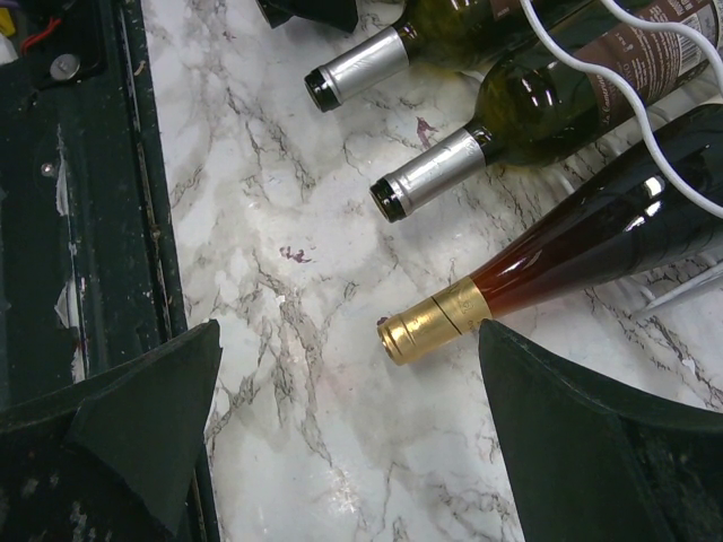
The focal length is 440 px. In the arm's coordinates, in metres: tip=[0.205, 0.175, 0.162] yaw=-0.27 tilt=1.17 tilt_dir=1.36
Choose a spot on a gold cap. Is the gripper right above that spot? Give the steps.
Gold cap: at (436, 324)
Where the gripper would land: (388, 369)
Offset right in the picture ≈ 0.032 m
Offset up in the picture ≈ 0.020 m
Picture right, in the arm's axes = (cos(yaw), sin(yaw)) = (cos(-0.27), sin(-0.27)) = (0.964, -0.267)
Picture up, in the arm's axes = (-sin(yaw), cos(yaw)) = (0.267, 0.964)
Move = offset right · picture right + offset up · picture up = 0.032 · (0.964, -0.267) + 0.020 · (0.267, 0.964) = (0.036, 0.011) m
Target = tip + move = (0.205, 0.175) + (0.036, 0.011) = (0.241, 0.186) m
Length of the move = √(0.036² + 0.011²) = 0.038 m
Lined up (within 0.02 m)? 0.038 ≥ 0.02, so no
